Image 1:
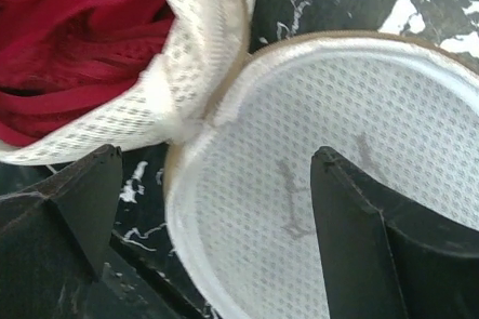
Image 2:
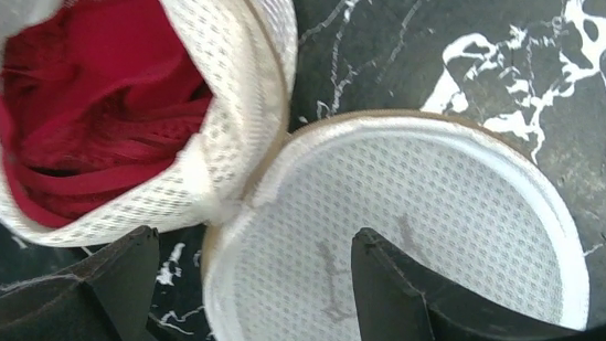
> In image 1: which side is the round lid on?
right
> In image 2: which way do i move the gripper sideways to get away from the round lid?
left
